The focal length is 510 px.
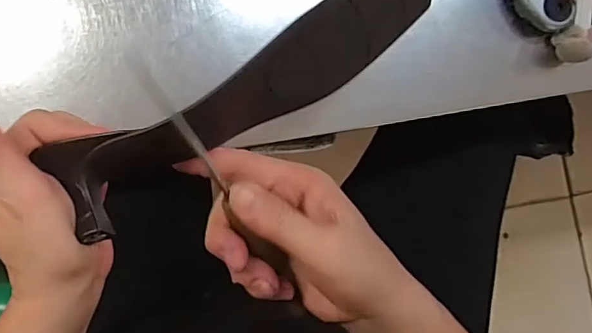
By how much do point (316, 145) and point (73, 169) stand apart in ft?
2.289

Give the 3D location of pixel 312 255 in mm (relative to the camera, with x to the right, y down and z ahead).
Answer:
(7, 44, 264)

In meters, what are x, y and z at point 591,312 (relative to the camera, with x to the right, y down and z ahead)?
(0.722, 0.353, 1.413)

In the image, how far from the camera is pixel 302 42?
25.7 centimetres

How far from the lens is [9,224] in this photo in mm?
232

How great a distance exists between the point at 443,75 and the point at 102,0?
10.74 inches

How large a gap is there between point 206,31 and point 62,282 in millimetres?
205

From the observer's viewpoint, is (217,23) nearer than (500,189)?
Yes

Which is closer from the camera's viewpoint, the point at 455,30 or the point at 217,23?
the point at 217,23

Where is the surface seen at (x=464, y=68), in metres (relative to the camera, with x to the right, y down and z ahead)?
(0.134, -0.082, 0.428)

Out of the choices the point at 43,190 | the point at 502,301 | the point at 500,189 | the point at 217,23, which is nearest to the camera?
the point at 43,190

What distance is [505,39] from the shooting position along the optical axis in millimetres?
436

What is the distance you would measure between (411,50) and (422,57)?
0.033 ft

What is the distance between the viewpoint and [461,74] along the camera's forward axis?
428 mm

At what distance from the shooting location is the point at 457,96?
42.5 cm

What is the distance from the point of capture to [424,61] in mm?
412

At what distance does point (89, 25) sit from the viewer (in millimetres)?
347

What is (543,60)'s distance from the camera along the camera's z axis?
0.445 m

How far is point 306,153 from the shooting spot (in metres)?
0.930

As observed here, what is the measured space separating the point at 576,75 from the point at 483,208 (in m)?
0.166

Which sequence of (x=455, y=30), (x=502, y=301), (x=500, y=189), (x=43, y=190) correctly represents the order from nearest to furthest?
(x=43, y=190)
(x=455, y=30)
(x=500, y=189)
(x=502, y=301)

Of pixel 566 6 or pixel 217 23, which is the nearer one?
pixel 217 23
